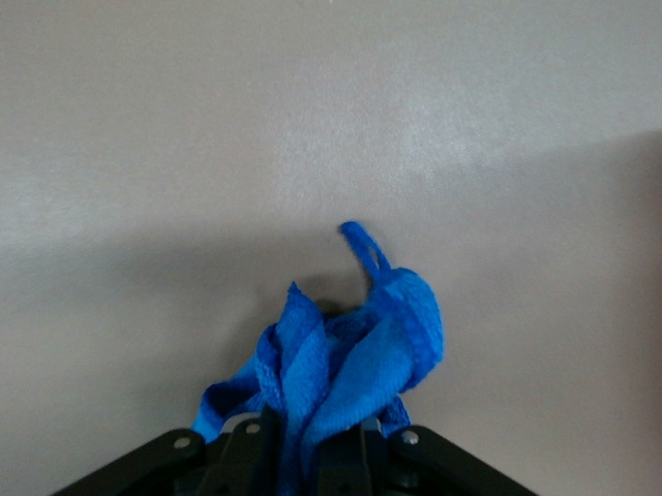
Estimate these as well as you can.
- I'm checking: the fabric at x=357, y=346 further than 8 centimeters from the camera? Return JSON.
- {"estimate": true}
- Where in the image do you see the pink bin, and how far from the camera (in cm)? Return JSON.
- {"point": null, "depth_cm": null}
